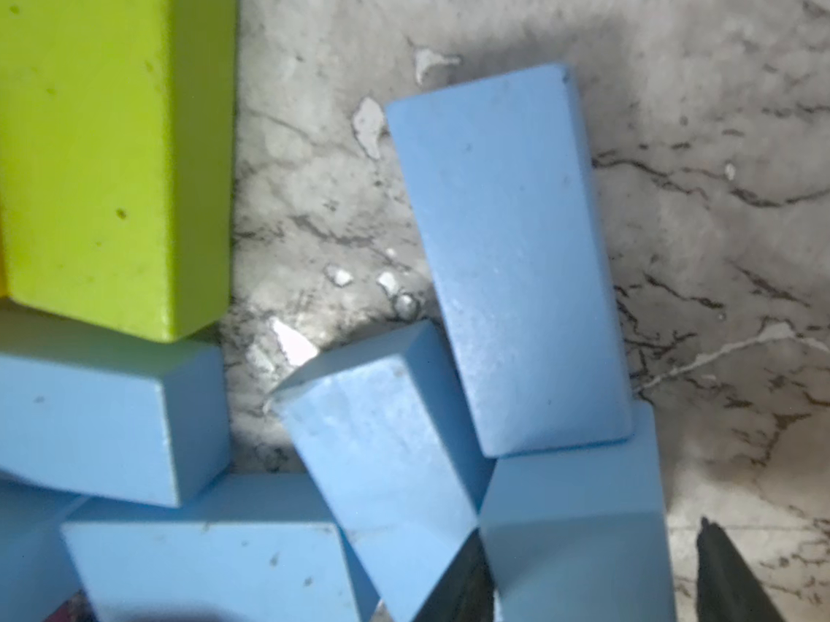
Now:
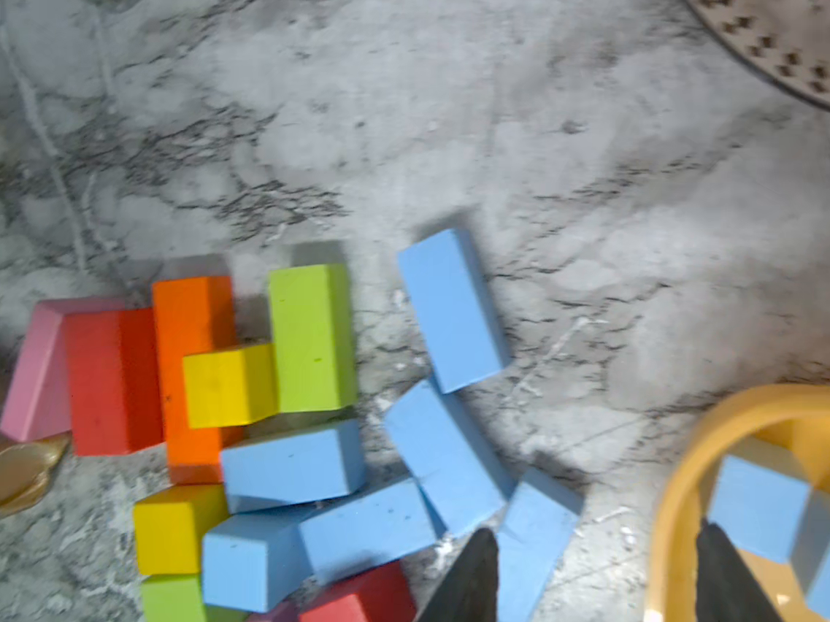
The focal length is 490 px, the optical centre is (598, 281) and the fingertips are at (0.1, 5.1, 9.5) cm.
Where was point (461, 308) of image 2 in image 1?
[548, 224]
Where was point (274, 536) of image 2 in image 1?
out of view
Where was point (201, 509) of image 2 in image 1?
out of view
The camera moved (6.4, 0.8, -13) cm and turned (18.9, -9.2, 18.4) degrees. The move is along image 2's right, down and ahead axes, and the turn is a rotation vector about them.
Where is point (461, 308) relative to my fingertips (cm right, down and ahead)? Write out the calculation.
In image 1: (548, 224)
Lens distortion: small
Without the rotation = (548, 224) rotated by (-18.9, 9.2, -18.4) degrees = (637, 391)
Shift in x = 637 − 461 = 176 px
Pixels from centre = 637 − 598 = 39 px
Depth = (focal length × move right − pixels from centre × move ahead) ÷ shift = (490 × 6.4 − 39 × (-13)) ÷ 176 = (3136 − (-507)) ÷ 176 = 3643 ÷ 176 = 20.7 cm
Right of the camera = (x − centre x) × depth ÷ focal length = (461 − 598) × 20.7 ÷ 490 = -5.8 cm
Down from the camera = (y − centre y) × depth ÷ focal length = (308 − 281) × 20.7 ÷ 490 = 1.1 cm
Offset = (right, down, depth) − fingertips = (-5.8, 1.1, 20.7) − (0.1, 5.1, 9.5) = (-5.9, -4.0, 11.2) cm
Is that point where the fingertips would close? no
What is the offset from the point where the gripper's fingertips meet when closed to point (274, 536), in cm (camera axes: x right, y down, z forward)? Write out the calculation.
In image 1: out of view, so can't triangulate
Estimated depth ≈ 21.1 cm
Right of the camera ≈ -14.0 cm
Down from the camera ≈ 10.3 cm
Offset = (right, down, depth) − fingertips = (-14.0, 10.3, 21.1) − (0.1, 5.1, 9.5) = (-14.1, 5.2, 11.6) cm
Is that point where the fingertips would close? no
